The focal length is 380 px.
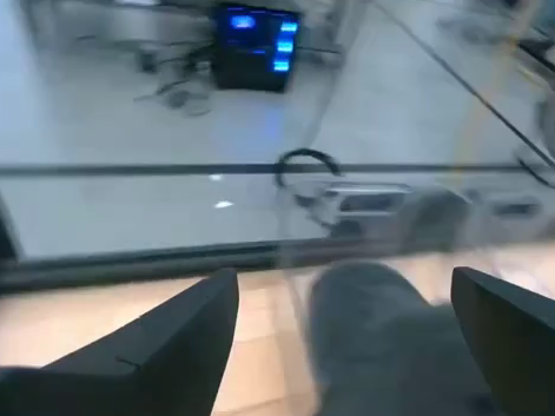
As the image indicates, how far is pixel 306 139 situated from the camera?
200.8 cm

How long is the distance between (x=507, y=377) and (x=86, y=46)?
8.497 ft

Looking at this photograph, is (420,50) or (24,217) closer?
(24,217)

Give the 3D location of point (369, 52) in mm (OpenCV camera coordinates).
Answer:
(773, -1301, 3152)

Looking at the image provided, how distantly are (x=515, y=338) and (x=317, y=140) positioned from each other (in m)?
2.000

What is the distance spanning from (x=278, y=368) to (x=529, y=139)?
118.77 inches

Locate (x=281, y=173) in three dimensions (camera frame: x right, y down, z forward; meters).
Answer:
(0.020, -0.154, 1.739)

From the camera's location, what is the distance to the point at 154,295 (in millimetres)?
310

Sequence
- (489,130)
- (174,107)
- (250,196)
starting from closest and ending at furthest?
(250,196), (174,107), (489,130)

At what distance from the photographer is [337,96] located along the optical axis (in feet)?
8.090

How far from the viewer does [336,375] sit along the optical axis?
27.1cm

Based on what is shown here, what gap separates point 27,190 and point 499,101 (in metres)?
3.214

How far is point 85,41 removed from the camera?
2267 millimetres

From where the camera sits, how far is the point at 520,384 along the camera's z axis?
0.240 feet

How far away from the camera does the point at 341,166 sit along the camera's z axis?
1.913m

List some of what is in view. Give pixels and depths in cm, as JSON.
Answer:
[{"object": "blurred hat", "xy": [380, 331], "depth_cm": 28.0}]

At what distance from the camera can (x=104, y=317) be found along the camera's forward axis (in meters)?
0.291

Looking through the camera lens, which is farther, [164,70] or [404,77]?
[404,77]
